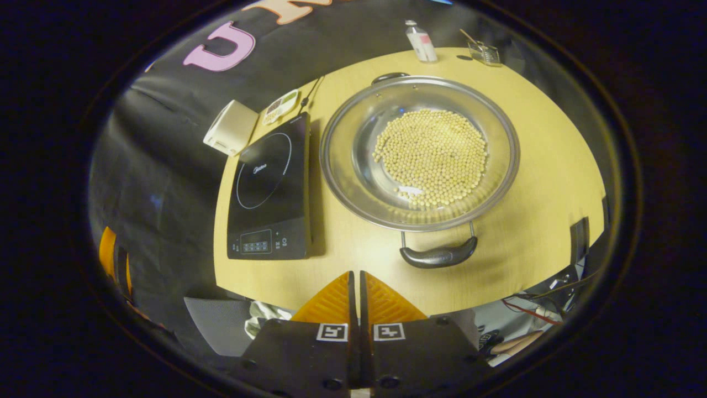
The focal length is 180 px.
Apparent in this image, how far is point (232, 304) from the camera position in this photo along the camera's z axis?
0.671 meters

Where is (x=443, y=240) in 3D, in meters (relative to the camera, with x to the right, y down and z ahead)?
(0.125, 0.058, 0.221)

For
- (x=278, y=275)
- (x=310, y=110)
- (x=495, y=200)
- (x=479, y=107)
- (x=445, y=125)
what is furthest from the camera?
(x=310, y=110)

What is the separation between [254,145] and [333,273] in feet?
1.372

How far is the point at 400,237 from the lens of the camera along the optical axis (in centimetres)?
24.7

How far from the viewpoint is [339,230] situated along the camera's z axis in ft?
0.957

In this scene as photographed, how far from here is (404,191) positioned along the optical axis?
0.837ft

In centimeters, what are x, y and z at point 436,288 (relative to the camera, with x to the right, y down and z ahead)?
(11.3, 13.5, 20.1)

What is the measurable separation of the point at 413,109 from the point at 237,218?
1.511 feet

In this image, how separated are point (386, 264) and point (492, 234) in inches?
6.43

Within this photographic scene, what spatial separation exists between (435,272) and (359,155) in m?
0.236

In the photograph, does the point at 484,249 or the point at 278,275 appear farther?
the point at 278,275

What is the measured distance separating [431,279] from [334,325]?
0.192 m

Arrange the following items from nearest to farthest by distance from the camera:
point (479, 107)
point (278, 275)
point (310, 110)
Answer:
point (479, 107)
point (278, 275)
point (310, 110)

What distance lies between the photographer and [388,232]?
0.257 metres

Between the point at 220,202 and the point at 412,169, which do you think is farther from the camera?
the point at 220,202

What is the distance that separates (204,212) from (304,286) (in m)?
0.809

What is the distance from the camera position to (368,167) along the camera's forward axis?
0.918 ft

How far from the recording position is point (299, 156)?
31.3cm

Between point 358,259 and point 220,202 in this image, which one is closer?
point 358,259

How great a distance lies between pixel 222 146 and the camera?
19.34 inches

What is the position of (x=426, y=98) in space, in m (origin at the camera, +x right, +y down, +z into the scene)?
(0.134, -0.220, 0.254)

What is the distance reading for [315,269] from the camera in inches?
11.37
